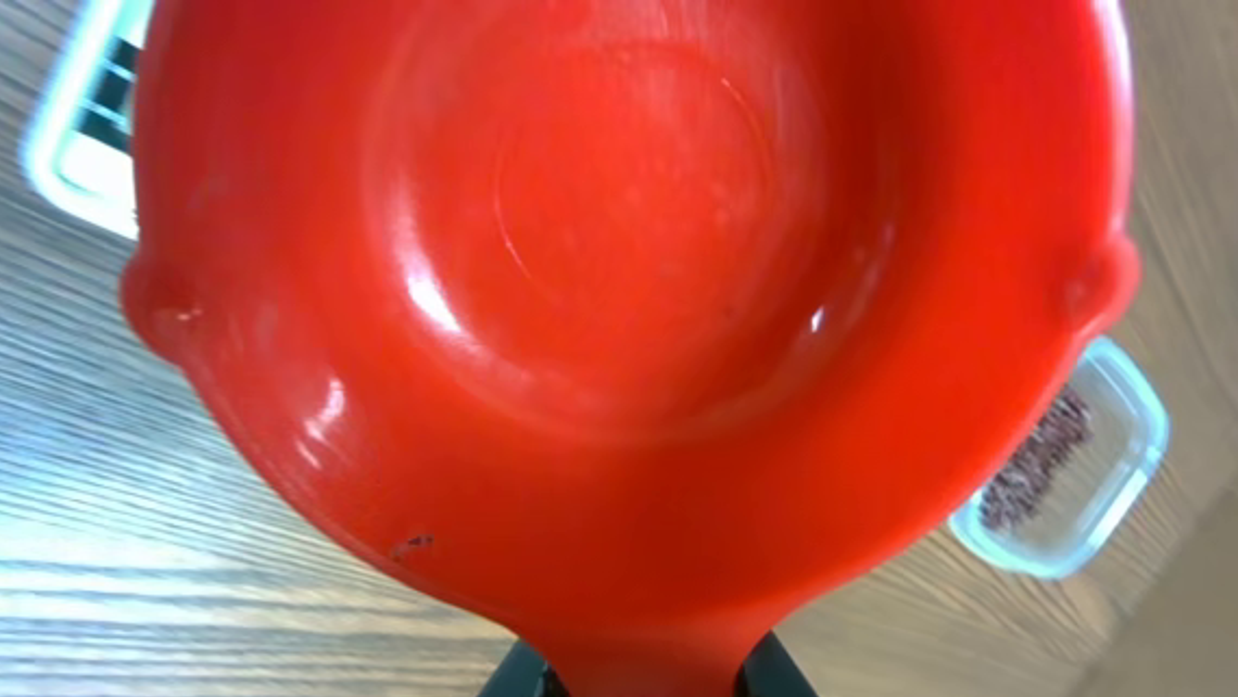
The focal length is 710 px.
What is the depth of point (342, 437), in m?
0.090
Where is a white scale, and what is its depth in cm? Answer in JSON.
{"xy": [79, 163], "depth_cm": 16.9}
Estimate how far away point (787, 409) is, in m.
0.107
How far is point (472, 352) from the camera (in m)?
0.106
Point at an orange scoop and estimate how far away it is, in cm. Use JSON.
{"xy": [628, 283], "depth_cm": 10.7}
